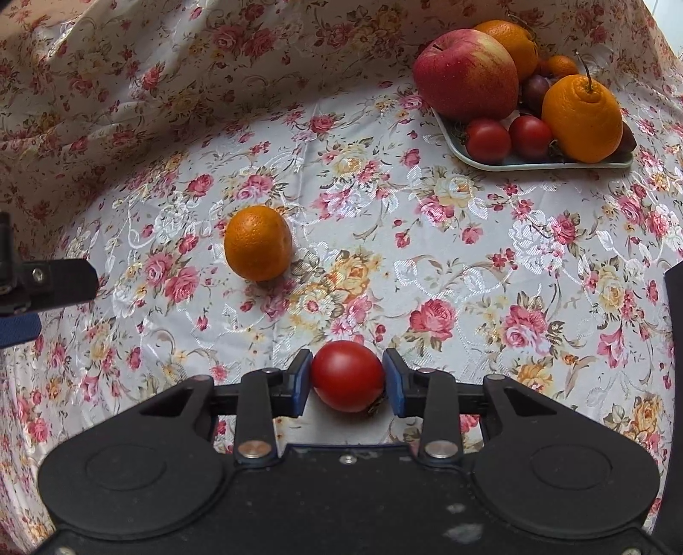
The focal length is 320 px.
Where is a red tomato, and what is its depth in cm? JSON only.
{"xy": [347, 376], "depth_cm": 11.9}
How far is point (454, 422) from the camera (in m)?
0.07
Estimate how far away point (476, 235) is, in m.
0.18
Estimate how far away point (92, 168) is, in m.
0.25
